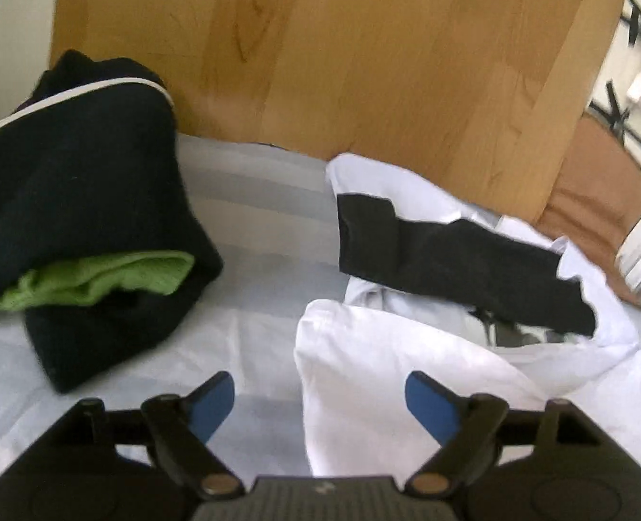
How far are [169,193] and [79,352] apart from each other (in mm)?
99

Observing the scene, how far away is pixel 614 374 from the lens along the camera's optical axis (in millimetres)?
285

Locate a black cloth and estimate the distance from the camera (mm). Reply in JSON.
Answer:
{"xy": [454, 268], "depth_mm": 288}

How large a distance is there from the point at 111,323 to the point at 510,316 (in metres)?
0.307

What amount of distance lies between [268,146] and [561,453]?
43.4 centimetres

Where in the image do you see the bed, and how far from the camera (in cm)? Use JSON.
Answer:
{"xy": [239, 215], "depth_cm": 30.3}

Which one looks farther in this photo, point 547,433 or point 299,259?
point 299,259

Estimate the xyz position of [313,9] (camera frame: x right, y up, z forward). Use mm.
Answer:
(-10, 284, 333)

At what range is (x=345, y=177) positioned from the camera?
370 millimetres

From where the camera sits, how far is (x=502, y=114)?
1.359 feet

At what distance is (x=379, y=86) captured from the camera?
39.6cm

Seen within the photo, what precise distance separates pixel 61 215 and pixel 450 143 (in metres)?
0.442

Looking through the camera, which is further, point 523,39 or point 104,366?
point 523,39

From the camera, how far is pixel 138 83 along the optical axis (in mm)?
213

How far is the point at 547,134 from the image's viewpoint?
427mm

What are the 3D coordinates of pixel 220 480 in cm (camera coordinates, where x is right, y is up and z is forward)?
(-1.9, -4.1, 5.7)

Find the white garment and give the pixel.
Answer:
(392,377)

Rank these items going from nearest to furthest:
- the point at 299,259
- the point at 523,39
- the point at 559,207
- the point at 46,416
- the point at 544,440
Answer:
the point at 544,440, the point at 46,416, the point at 299,259, the point at 523,39, the point at 559,207

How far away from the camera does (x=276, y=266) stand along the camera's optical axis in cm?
26.7

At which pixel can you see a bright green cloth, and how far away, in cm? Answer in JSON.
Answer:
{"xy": [101, 277], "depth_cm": 16.3}

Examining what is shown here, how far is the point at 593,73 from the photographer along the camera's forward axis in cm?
36.1
